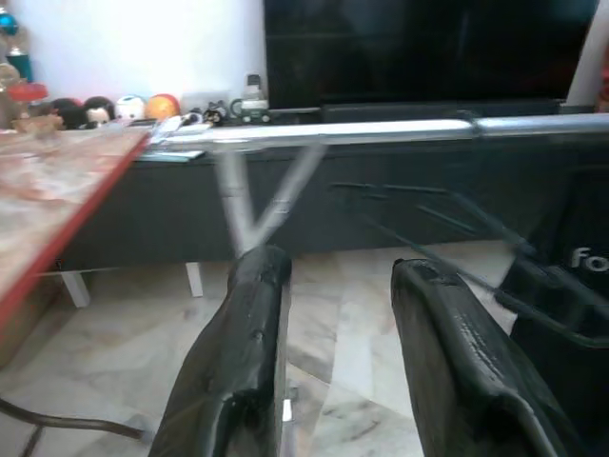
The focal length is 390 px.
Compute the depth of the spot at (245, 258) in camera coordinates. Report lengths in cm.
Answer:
9.1cm.
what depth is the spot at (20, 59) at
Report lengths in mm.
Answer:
1193mm.
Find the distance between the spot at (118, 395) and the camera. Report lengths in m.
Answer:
1.041m.
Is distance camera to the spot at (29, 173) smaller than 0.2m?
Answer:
No.
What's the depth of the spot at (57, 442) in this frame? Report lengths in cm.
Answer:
92.7cm.
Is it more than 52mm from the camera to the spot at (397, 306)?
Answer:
Yes.
